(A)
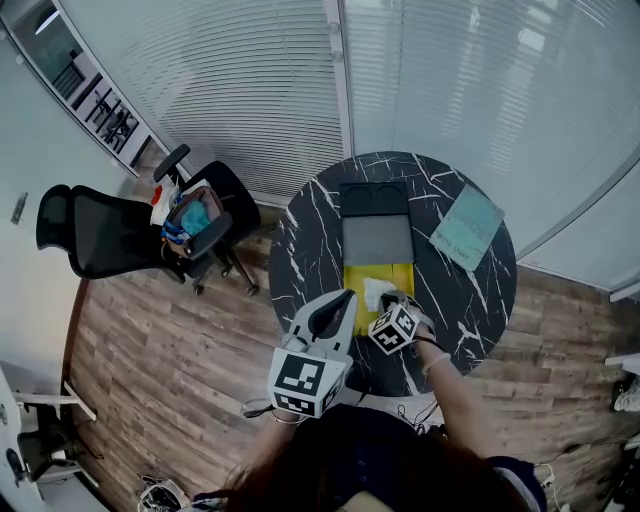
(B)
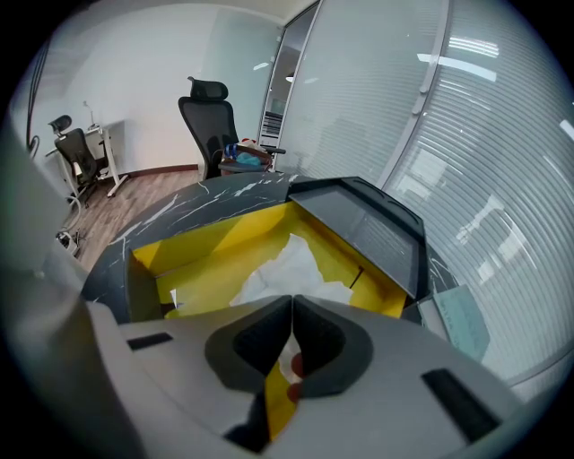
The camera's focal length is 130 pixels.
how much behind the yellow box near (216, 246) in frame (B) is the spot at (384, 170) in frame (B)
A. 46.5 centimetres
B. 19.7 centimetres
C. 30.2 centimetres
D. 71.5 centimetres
C. 30.2 centimetres

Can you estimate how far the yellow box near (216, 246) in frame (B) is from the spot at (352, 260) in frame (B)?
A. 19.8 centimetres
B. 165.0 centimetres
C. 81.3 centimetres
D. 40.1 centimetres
A. 19.8 centimetres

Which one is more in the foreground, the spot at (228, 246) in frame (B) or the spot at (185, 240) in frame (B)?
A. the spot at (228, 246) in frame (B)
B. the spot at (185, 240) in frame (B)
B. the spot at (185, 240) in frame (B)

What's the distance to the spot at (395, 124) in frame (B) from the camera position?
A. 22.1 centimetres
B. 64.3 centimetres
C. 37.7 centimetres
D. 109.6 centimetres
C. 37.7 centimetres

